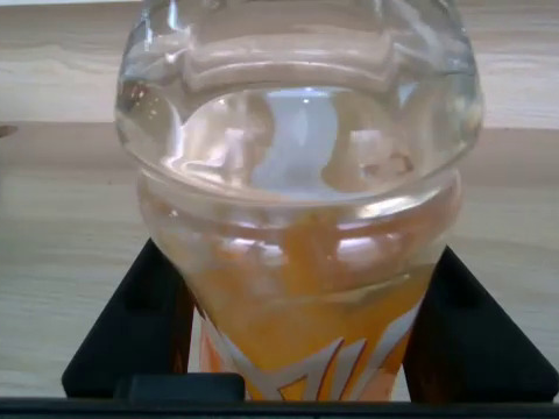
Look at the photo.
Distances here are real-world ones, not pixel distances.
1. Any idea how far the point at (x=70, y=143) is from the point at (x=104, y=139)? Use a full sentence.
The segment joining the point at (x=70, y=143) and the point at (x=104, y=139) has a length of 4.3cm.
2. Any idea how far the point at (x=525, y=246) is from the point at (x=117, y=51)? Use a full sentence.
The segment joining the point at (x=525, y=246) and the point at (x=117, y=51) has a length of 46.5cm.
3. Any idea how far the point at (x=64, y=235) is from the point at (x=457, y=234)? Use a full sentence.
The segment joining the point at (x=64, y=235) and the point at (x=457, y=234) has a length of 31.4cm.
